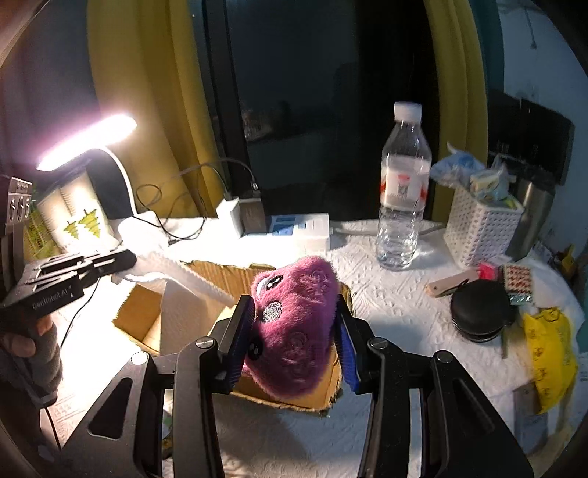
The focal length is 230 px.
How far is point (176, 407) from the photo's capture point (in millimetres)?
42

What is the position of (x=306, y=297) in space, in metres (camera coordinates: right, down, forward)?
(0.007, 0.026, 0.101)

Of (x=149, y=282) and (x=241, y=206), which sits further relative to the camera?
(x=241, y=206)

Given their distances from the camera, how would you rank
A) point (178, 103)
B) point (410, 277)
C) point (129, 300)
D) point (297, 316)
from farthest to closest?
1. point (178, 103)
2. point (410, 277)
3. point (129, 300)
4. point (297, 316)

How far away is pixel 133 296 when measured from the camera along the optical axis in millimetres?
238

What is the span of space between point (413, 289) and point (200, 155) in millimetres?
532

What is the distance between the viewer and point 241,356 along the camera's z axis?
0.080 meters

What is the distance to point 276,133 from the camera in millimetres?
685

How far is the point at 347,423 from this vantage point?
0.516 feet

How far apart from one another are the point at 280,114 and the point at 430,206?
68.3 cm

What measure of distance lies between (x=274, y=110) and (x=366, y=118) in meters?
0.314

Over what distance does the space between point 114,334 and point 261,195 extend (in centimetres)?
32.7

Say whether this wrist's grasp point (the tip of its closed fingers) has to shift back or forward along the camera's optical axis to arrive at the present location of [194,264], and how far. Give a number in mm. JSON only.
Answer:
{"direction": "forward", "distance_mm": 143}

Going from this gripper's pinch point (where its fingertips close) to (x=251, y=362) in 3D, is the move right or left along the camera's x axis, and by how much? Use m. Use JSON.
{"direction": "left", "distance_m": 0.018}

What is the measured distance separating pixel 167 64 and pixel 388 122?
717 millimetres

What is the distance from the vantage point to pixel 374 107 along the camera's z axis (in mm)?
645

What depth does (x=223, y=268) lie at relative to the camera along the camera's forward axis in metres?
0.257

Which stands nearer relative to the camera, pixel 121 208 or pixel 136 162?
pixel 136 162

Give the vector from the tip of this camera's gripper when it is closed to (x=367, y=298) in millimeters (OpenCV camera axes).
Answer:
(98, 39, 145)

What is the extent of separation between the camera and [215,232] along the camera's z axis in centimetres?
43.5

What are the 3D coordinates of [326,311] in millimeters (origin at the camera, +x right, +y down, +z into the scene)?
(17, 33, 99)

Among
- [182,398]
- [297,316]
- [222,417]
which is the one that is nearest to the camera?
[182,398]

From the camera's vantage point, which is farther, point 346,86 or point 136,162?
point 346,86

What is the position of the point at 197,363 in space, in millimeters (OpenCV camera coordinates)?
(-30, 40, 61)

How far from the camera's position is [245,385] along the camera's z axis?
0.199 meters

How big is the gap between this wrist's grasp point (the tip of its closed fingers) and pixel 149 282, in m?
0.140

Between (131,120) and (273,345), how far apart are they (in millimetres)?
282
